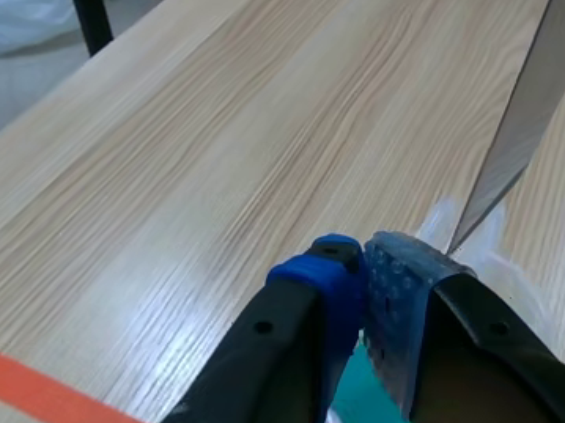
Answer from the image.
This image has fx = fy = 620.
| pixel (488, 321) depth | 0.090 m. |
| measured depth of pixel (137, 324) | 0.332 m. |
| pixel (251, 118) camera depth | 0.454 m. |
